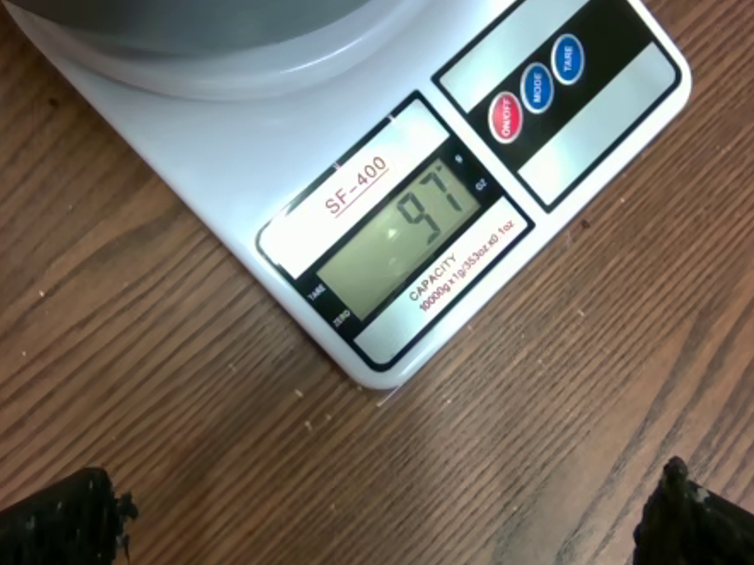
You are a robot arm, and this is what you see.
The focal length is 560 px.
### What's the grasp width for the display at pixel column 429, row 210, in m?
Approx. 0.019 meters.

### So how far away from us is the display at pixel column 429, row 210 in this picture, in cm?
Approx. 16.8 centimeters.

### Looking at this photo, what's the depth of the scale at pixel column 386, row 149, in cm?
Approx. 16.6 centimeters.

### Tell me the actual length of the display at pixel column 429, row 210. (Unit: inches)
Approx. 2.0 inches.

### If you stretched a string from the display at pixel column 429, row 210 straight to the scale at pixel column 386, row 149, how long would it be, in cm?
Approx. 2.2 centimeters.

